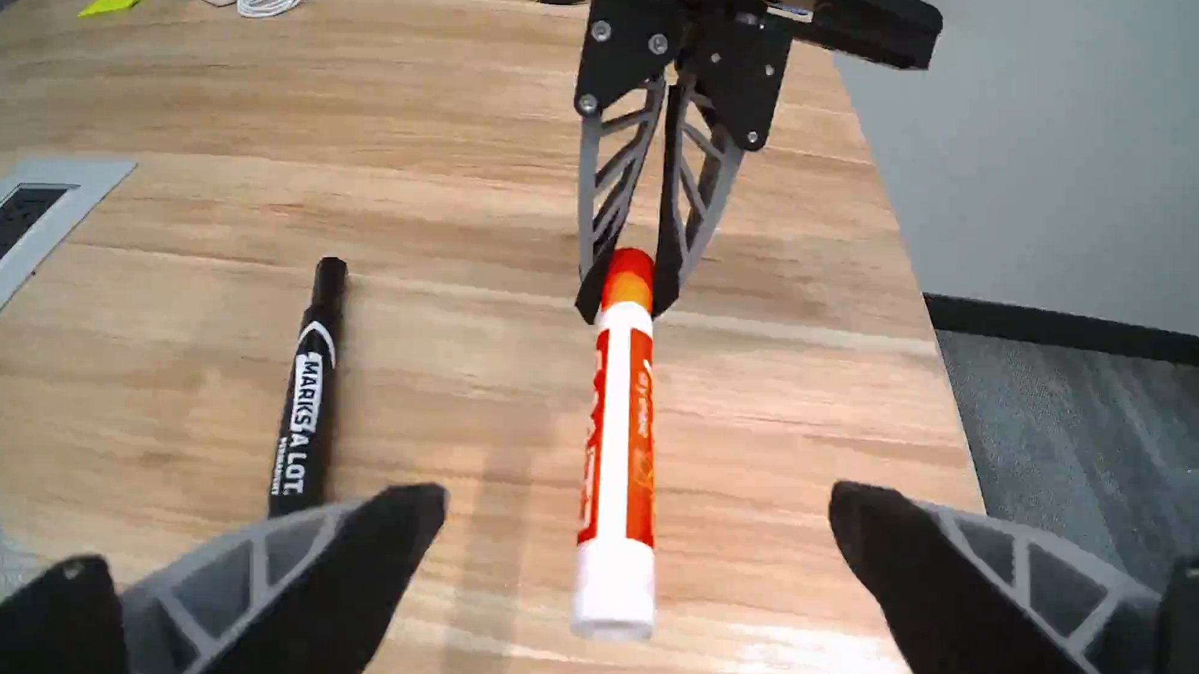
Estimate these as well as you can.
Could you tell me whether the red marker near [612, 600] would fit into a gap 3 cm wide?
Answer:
Yes
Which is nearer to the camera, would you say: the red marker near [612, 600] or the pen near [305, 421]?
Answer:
The red marker
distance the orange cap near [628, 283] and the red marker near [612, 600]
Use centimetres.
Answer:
9.7 cm
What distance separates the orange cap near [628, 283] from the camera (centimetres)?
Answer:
18.4 cm
